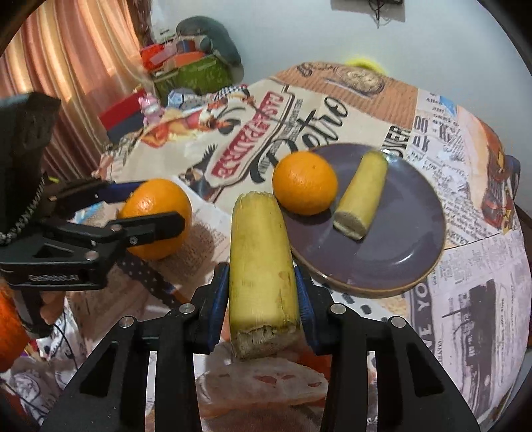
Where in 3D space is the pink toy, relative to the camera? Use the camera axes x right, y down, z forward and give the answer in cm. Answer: (-47.5, -48.7, 72.4)
